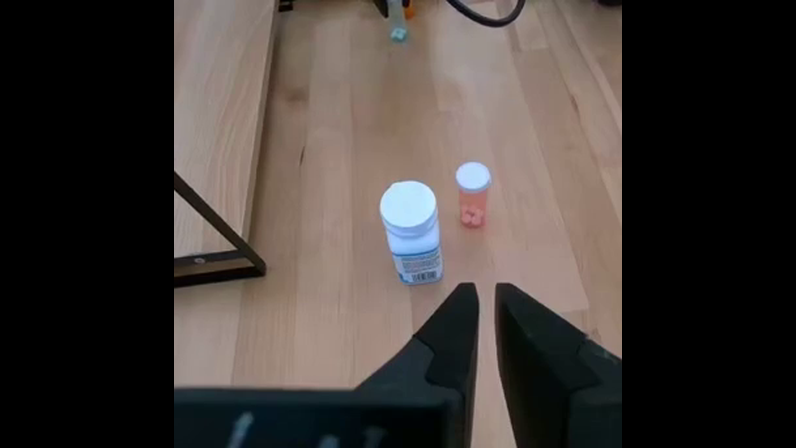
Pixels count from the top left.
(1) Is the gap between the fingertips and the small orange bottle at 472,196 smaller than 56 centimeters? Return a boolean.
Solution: true
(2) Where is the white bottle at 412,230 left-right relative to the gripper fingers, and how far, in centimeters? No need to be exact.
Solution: left: 3 centimeters
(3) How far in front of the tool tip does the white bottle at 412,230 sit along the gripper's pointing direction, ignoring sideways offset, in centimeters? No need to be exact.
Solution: about 17 centimeters
